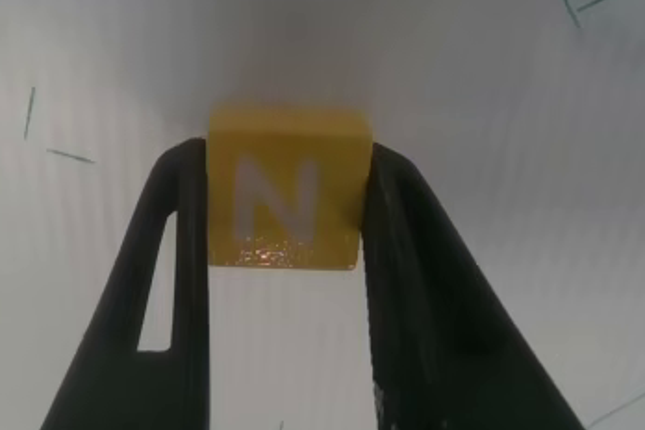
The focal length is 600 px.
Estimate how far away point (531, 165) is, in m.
0.135
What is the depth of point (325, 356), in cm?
16.0
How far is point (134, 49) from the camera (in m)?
0.124
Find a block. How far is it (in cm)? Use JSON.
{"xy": [286, 152], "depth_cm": 11.3}
